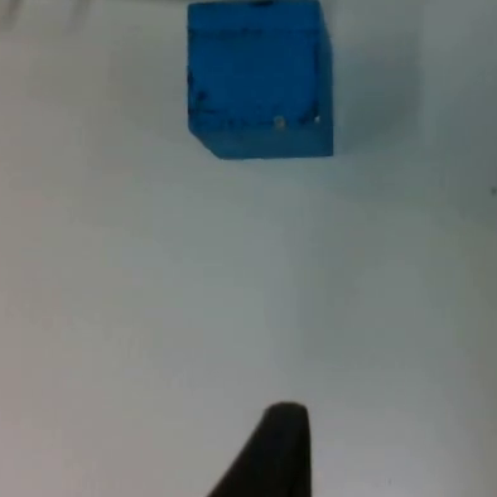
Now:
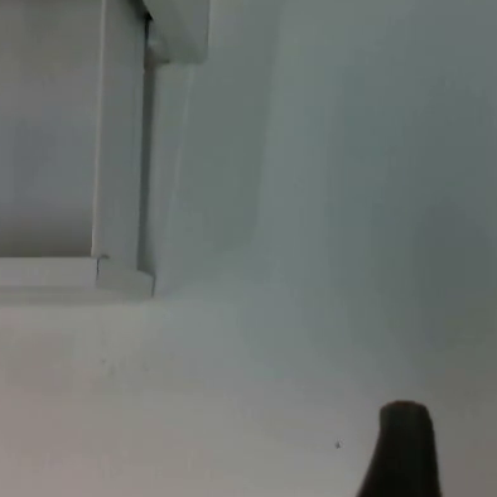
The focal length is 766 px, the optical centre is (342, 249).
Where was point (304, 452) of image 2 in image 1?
[459, 192]
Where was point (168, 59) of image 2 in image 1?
out of view
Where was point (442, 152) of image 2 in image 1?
out of view
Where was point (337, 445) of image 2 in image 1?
[496, 191]
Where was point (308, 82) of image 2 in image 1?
out of view
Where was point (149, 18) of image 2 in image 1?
out of view
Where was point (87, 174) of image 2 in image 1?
out of view
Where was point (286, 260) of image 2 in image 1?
out of view
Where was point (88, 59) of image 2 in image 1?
out of view
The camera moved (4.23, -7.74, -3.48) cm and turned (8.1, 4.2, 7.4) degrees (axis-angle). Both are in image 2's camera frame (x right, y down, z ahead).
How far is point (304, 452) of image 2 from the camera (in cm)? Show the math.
Same point in image 1: (459, 192)
Lens distortion: small
With the camera's turn undone = (459, 192) rotated by (-8.1, -4.2, -7.4) degrees = (401, 289)
Parallax in y = 289 − 452 = -163 px
Pixels from centre = 289 − 249 = 40 px
Depth = (focal length × move down − pixels from centre × move ahead) ÷ parallax = (766 × (-7.74) − 40 × (-3.48)) ÷ (-163) = (-5928.84 − (-139.2)) ÷ (-163) = -5789.64 ÷ (-163) = 35.5 cm
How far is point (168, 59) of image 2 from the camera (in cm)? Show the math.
Same point in image 1: out of view, so can't triangulate
Depth ≈ 41.1 cm
